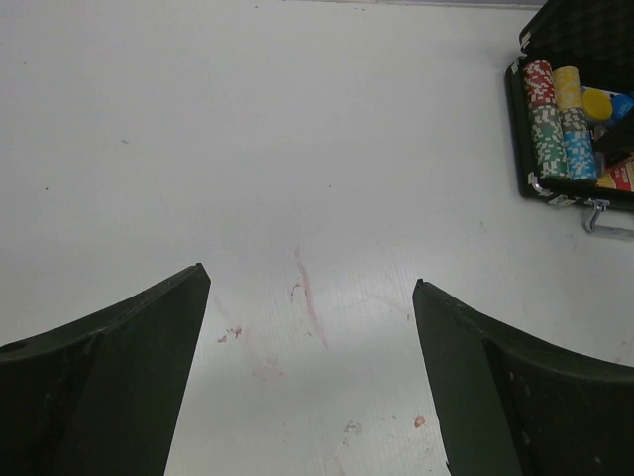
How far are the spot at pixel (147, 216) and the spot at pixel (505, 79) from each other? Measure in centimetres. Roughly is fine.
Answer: 53 cm
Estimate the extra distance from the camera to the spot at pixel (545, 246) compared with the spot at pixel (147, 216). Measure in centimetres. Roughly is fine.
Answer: 10 cm
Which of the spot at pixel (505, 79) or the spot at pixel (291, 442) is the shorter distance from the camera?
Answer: the spot at pixel (291, 442)
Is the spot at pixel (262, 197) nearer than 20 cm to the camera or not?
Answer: no
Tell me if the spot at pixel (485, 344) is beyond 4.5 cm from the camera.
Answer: yes
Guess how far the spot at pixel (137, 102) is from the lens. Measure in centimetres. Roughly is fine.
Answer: 43 cm
